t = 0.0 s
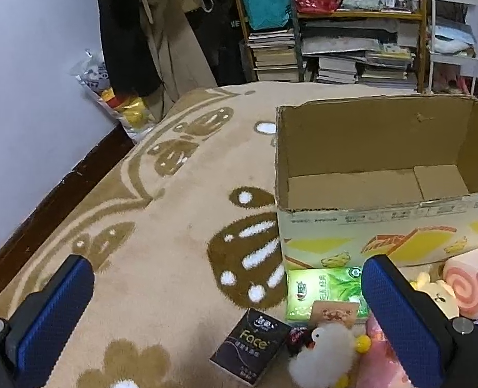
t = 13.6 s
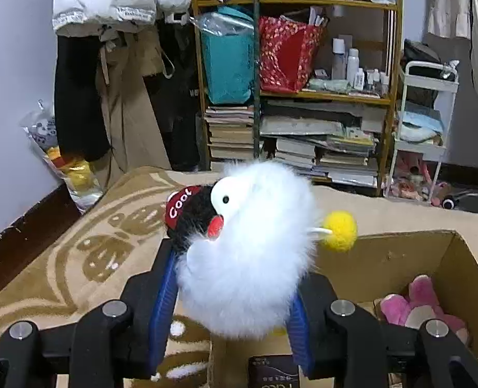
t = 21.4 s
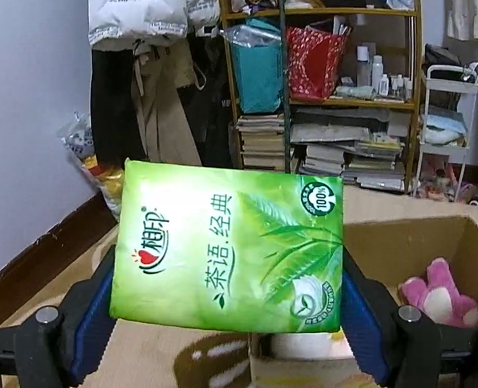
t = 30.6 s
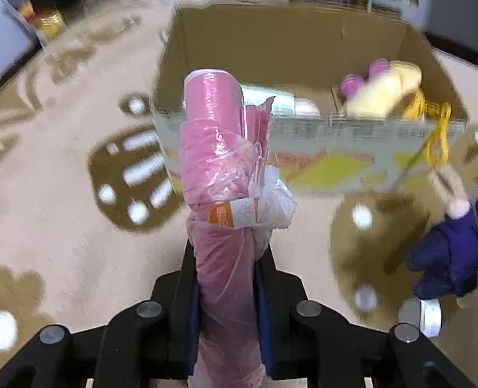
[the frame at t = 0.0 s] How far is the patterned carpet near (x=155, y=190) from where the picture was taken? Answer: 18.3 inches.
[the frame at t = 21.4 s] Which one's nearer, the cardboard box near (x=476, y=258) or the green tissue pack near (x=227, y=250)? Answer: The green tissue pack.
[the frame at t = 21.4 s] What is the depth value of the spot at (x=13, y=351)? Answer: 2.4 inches.
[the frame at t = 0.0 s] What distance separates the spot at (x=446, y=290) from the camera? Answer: 9.3 inches.
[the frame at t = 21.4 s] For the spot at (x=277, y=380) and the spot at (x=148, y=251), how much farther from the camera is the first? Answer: 5.4 inches.
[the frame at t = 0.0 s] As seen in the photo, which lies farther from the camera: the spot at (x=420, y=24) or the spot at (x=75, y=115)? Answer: The spot at (x=75, y=115).
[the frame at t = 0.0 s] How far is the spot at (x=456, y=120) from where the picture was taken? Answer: 12.2 inches.
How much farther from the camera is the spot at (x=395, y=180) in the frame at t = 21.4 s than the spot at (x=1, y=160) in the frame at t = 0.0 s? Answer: 9.1 inches.
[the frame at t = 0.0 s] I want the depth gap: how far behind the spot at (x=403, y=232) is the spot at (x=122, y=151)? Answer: 45.3 inches.
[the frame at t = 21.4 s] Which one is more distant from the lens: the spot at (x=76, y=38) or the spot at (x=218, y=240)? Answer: The spot at (x=76, y=38).
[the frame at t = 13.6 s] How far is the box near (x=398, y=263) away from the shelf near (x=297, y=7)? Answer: 35.8 inches.
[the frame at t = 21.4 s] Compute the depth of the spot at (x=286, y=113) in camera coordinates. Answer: 41.1 inches.
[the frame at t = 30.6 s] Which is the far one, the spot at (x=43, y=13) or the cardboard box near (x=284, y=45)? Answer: The spot at (x=43, y=13).
